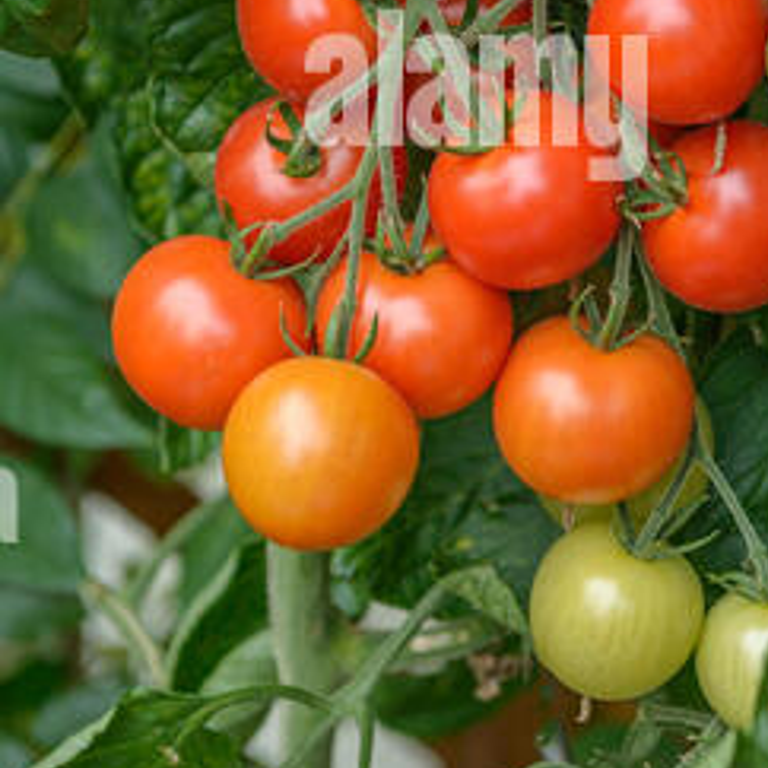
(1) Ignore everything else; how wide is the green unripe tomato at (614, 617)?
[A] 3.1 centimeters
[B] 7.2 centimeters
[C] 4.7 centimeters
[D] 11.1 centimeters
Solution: A
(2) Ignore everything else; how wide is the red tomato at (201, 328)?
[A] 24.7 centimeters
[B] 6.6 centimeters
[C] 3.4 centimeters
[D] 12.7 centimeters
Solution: C
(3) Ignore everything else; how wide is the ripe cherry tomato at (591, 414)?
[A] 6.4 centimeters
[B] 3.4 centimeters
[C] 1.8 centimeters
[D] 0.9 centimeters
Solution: B
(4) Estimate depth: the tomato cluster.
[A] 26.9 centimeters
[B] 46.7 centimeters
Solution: B
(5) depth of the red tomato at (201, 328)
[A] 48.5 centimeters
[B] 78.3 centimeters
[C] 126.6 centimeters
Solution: A
